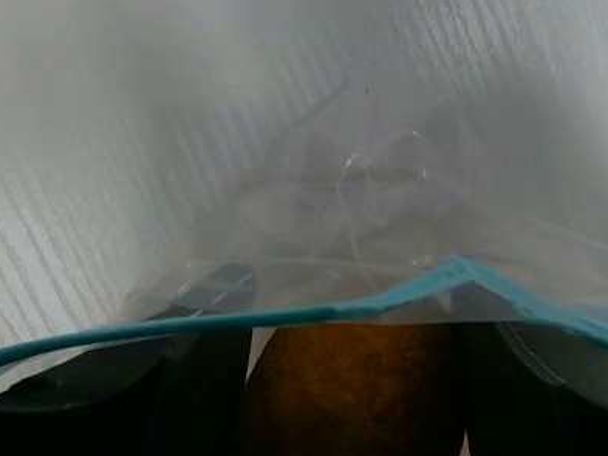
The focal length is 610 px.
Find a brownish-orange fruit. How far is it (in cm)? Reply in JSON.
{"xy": [350, 421], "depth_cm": 10.5}
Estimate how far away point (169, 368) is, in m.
0.09
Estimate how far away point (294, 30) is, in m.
0.15
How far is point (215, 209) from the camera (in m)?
0.16
